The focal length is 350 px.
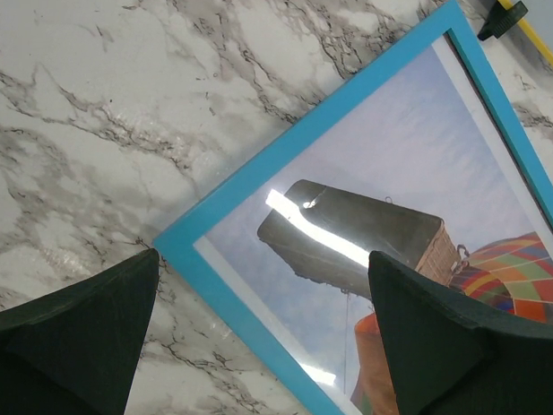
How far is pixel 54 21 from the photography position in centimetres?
24.1

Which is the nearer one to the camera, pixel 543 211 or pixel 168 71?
pixel 168 71

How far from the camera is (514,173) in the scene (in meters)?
0.356

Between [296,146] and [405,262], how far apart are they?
150mm

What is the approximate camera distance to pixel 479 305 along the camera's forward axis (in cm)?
8.7

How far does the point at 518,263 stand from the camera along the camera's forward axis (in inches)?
14.47

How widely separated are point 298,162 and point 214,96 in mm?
84

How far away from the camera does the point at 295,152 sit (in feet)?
0.935

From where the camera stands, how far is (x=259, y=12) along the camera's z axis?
28.3 cm

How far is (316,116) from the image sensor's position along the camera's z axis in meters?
0.288

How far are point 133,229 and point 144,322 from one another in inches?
5.67

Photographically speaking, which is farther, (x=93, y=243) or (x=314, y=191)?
(x=314, y=191)

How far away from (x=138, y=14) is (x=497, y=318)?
0.286 meters

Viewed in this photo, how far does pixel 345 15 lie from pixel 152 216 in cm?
23.5

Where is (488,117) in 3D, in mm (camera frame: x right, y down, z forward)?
(208, -88, 342)

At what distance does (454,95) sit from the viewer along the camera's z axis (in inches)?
13.01

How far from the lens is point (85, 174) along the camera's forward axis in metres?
0.250

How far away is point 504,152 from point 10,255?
43.5 cm

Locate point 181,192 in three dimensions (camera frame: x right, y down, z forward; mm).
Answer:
(-73, -12, 271)

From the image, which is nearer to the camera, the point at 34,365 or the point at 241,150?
the point at 34,365

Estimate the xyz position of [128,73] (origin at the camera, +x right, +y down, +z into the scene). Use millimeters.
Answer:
(-108, -97, 256)

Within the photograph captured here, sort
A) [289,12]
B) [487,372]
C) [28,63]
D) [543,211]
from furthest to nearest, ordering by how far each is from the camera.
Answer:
1. [543,211]
2. [289,12]
3. [28,63]
4. [487,372]

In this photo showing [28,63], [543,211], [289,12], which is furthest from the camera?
[543,211]
